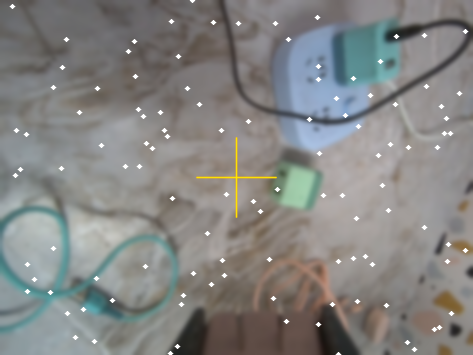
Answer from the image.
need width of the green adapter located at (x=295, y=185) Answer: ~0.050 meters.
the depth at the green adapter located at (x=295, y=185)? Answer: ~0.243 meters.
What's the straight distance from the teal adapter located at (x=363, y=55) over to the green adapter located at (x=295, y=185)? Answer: ~0.119 meters.
